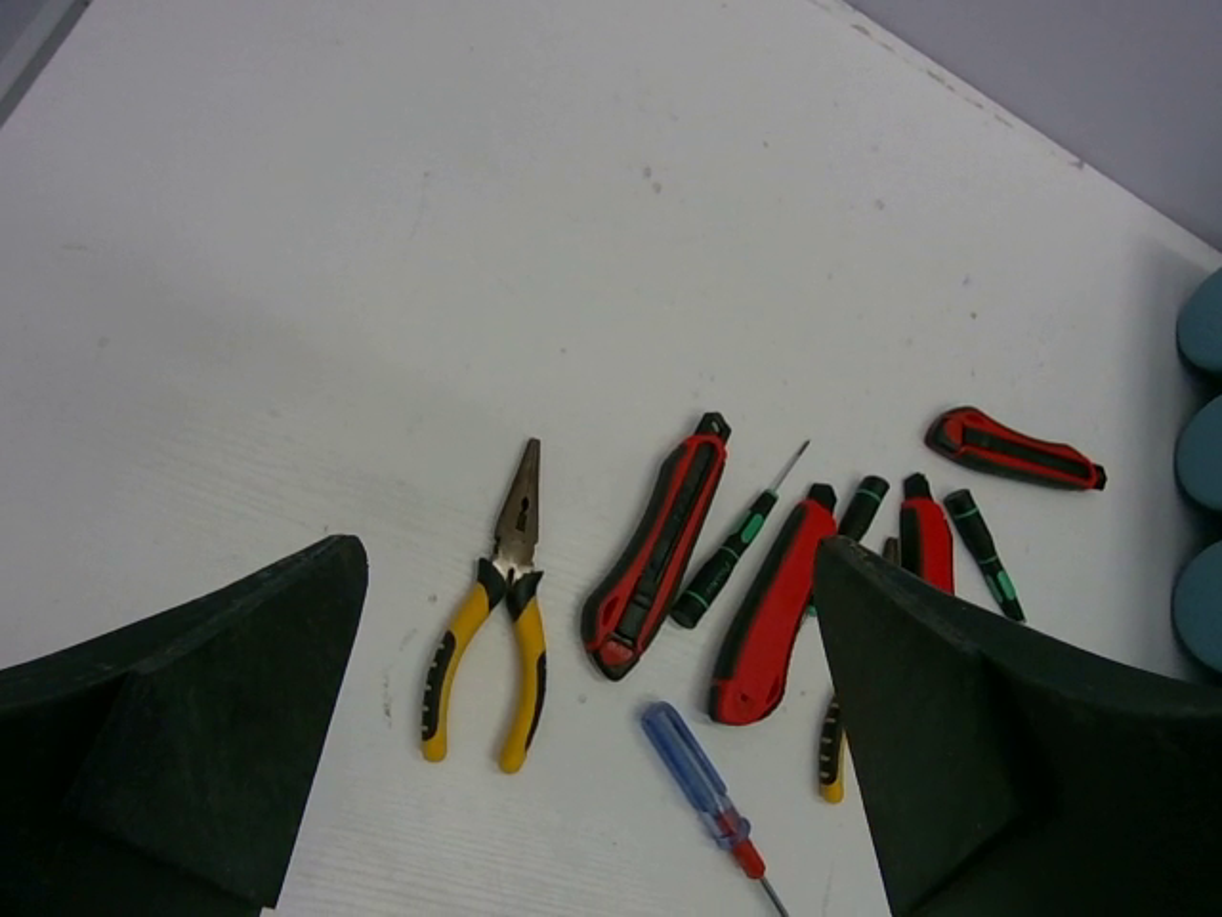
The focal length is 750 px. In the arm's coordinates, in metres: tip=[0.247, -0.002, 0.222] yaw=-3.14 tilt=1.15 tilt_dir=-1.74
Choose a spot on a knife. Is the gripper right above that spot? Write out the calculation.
Knife: pixel (659, 545)
Going straight down, the gripper lands at: (436, 607)
Gap right in the picture ~ 0.112 m
Gap up in the picture ~ 0.034 m
Picture right, in the arm's axes = (cos(yaw), sin(yaw)) = (cos(-3.14), sin(-3.14)) = (-1.000, -0.002)
Picture up, in the arm's axes = (-sin(yaw), cos(yaw)) = (0.002, -1.000)
Move = gap right * picture right + gap up * picture up = 0.112 * (-1.000, -0.002) + 0.034 * (0.002, -1.000) = (-0.112, -0.034) m
Goal = tip + move = (0.247, -0.002) + (-0.112, -0.034) = (0.135, -0.036) m
Distance to move = sqrt((-0.112)**2 + (-0.034)**2) = 0.117 m
Lined up (within 0.02 m)? 0.117 >= 0.02, so no
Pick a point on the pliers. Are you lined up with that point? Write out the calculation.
Pliers: pixel (526, 673)
Going straight down, the gripper lands at: (436, 607)
Gap right in the picture ~ 0.043 m
Gap up in the picture ~ -0.030 m
Picture right, in the arm's axes = (cos(yaw), sin(yaw)) = (cos(-3.14), sin(-3.14)) = (-1.000, -0.002)
Picture up, in the arm's axes = (-sin(yaw), cos(yaw)) = (0.002, -1.000)
Move = gap right * picture right + gap up * picture up = 0.043 * (-1.000, -0.002) + (-0.030) * (0.002, -1.000) = (-0.043, 0.030) m
Goal = tip + move = (0.247, -0.002) + (-0.043, 0.030) = (0.204, 0.028) m
Distance to move = sqrt((-0.043)**2 + 0.030**2) = 0.052 m
Lined up (within 0.02 m)? 0.052 >= 0.02, so no
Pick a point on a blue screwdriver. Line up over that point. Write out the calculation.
Blue screwdriver: pixel (697, 774)
Going straight down, the gripper lands at: (436, 607)
Gap right in the picture ~ 0.135 m
Gap up in the picture ~ -0.082 m
Picture right, in the arm's axes = (cos(yaw), sin(yaw)) = (cos(-3.14), sin(-3.14)) = (-1.000, -0.002)
Picture up, in the arm's axes = (-sin(yaw), cos(yaw)) = (0.002, -1.000)
Move = gap right * picture right + gap up * picture up = 0.135 * (-1.000, -0.002) + (-0.082) * (0.002, -1.000) = (-0.135, 0.082) m
Goal = tip + move = (0.247, -0.002) + (-0.135, 0.082) = (0.112, 0.080) m
Distance to move = sqrt((-0.135)**2 + 0.082**2) = 0.158 m
Lined up to begin with (within 0.02 m)? 0.158 >= 0.02, so no
